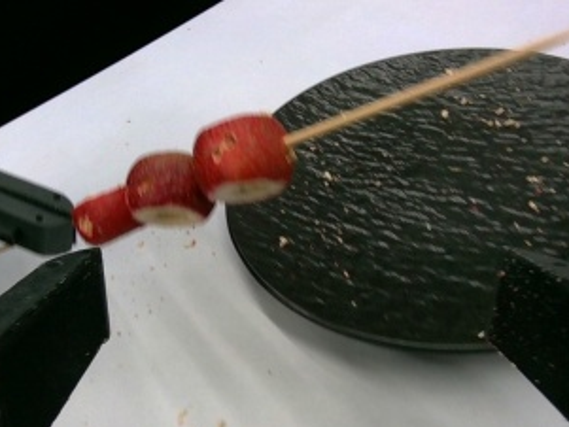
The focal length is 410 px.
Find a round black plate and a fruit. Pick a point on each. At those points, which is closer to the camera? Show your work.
Round black plate: at (513, 163), depth ≈ 20.2 cm
Fruit: at (242, 155), depth ≈ 11.8 cm
Compare the depths: 11.8 < 20.2
Closer to the camera: fruit
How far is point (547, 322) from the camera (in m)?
0.075
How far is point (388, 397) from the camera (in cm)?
15.8
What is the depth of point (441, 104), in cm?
24.5
